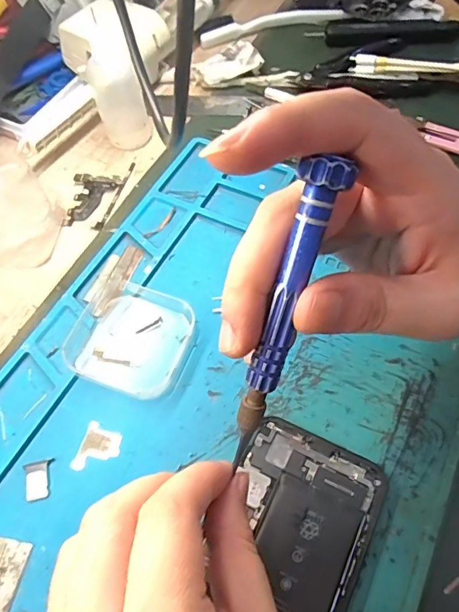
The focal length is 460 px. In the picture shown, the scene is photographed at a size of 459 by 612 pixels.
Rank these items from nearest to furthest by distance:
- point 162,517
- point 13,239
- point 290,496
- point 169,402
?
1. point 162,517
2. point 290,496
3. point 169,402
4. point 13,239

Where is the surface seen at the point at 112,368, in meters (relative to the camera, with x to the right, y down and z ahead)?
(-0.066, 0.038, 0.265)

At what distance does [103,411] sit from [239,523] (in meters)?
0.115

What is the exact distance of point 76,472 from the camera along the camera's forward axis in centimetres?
23.8

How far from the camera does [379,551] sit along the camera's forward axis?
0.210 meters

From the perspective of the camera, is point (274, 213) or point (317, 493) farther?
point (317, 493)

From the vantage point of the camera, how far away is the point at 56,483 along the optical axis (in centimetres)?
23.5

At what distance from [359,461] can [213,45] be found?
1.291 ft

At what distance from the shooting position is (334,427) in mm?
245

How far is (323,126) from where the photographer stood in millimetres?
128

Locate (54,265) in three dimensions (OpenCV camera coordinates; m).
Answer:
(-0.117, -0.025, 0.319)

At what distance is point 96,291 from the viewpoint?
0.985ft

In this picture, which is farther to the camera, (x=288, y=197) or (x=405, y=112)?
(x=405, y=112)

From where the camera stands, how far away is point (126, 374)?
0.264 metres

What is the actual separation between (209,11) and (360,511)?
16.90 inches

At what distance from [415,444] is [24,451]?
20.8 centimetres

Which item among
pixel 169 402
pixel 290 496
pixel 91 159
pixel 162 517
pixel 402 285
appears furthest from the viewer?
pixel 91 159

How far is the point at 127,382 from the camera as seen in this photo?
26.1cm

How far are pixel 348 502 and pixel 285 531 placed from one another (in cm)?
3.4

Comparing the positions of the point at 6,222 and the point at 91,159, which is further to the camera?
the point at 91,159

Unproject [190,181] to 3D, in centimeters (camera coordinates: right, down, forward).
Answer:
(-2.8, -8.9, 34.8)

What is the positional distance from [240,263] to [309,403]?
12.6 centimetres

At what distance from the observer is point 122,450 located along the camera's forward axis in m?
0.242
